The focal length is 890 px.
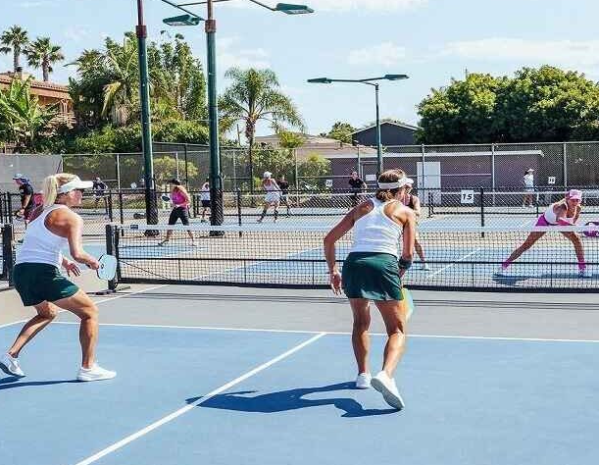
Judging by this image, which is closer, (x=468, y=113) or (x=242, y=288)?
(x=242, y=288)

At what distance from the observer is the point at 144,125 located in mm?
21242

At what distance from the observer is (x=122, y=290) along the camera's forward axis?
495 inches

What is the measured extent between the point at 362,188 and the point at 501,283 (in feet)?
43.9

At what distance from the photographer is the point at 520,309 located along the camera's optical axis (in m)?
10.2

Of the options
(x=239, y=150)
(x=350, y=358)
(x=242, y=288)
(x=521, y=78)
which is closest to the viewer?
(x=350, y=358)

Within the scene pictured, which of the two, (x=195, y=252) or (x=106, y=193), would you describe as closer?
(x=195, y=252)

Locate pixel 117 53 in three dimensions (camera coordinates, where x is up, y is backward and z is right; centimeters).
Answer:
(1164, -5875, -1186)

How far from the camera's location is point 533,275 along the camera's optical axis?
13.2 m

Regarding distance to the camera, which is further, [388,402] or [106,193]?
[106,193]

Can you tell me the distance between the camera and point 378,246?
6.31 m

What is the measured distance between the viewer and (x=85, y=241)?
2186cm

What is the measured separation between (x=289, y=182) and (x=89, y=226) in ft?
44.9

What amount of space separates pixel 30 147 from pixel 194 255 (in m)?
42.6

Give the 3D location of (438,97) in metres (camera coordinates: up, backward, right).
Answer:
(7.86, -51.87, 8.11)

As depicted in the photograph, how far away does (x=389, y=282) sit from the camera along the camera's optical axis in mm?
6226

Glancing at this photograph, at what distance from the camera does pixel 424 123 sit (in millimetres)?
52052

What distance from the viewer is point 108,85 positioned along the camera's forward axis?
2247 inches

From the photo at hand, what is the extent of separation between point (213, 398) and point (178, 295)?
5.65 m

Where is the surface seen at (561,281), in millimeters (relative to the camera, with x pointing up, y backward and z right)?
(-682, -12427, 3674)

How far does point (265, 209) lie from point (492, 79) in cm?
3009

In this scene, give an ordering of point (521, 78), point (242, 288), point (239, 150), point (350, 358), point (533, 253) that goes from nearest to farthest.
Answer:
point (350, 358) → point (242, 288) → point (533, 253) → point (239, 150) → point (521, 78)

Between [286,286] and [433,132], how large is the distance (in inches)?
1594
